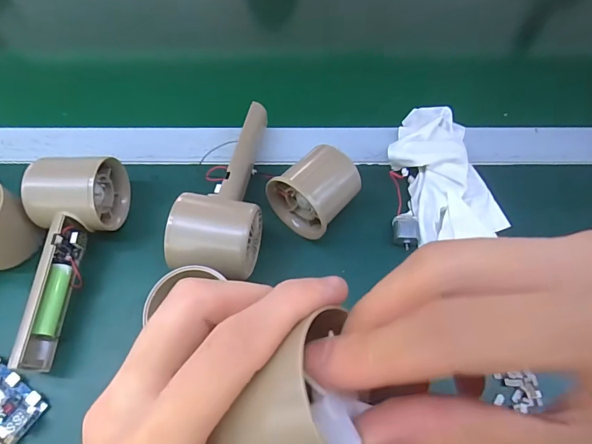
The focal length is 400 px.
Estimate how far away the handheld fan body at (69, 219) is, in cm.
28.5
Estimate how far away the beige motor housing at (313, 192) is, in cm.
30.9
